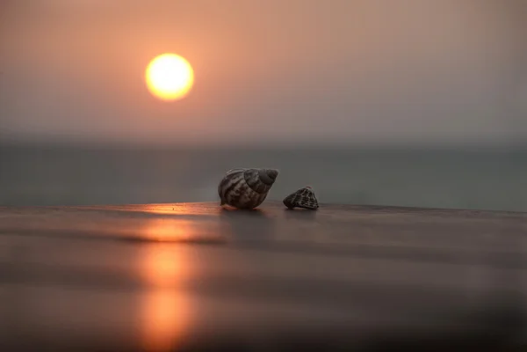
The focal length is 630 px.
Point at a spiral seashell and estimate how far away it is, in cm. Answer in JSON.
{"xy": [246, 187], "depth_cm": 29.2}
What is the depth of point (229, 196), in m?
0.30
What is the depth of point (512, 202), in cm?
38.9
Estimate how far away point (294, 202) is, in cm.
30.6
